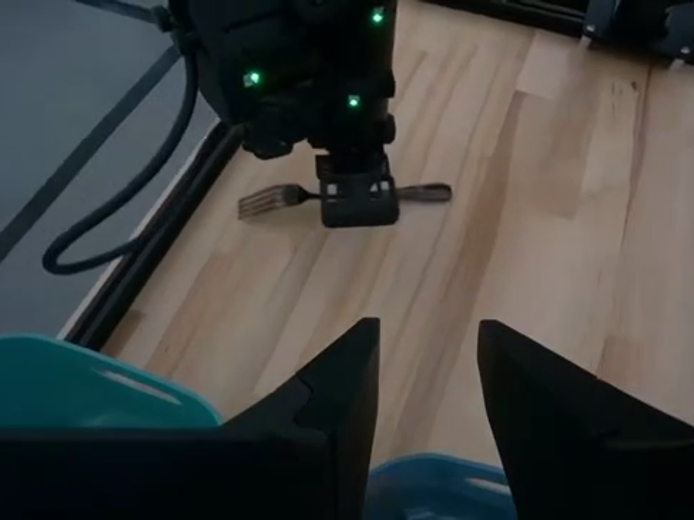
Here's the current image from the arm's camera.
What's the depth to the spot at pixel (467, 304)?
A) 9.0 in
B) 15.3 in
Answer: B) 15.3 in
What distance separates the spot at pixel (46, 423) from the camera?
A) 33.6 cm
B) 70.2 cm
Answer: A) 33.6 cm
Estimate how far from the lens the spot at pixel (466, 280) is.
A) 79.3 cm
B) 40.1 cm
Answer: B) 40.1 cm
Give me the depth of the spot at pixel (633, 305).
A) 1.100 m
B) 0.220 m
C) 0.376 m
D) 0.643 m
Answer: C) 0.376 m
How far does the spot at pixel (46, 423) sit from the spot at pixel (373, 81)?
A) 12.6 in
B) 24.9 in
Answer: A) 12.6 in
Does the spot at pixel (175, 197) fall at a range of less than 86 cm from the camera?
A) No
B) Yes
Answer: B) Yes
